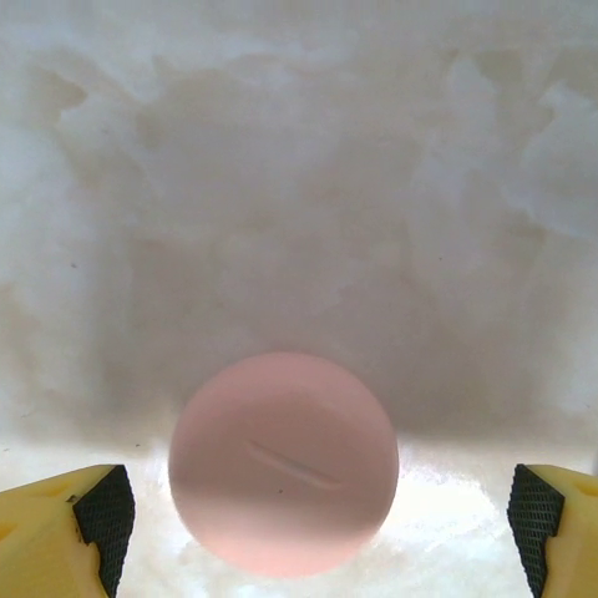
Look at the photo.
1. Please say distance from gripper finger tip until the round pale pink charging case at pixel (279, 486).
1.0 cm.
